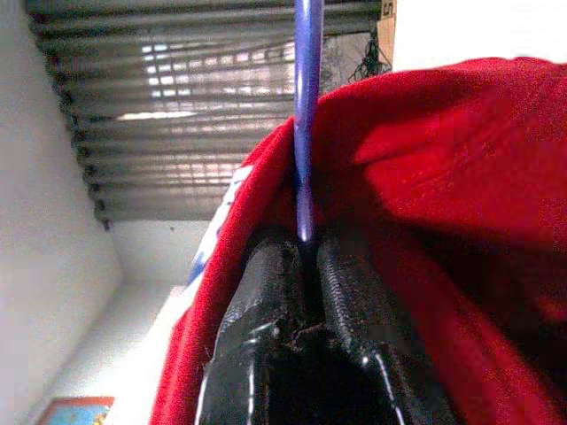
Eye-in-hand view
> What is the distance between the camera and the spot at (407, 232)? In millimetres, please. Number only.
109
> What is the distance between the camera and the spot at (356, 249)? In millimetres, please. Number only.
79
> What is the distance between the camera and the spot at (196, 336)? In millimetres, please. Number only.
74
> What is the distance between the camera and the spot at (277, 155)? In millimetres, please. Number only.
91
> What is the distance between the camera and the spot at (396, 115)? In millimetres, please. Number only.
99
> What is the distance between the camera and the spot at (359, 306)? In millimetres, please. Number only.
62
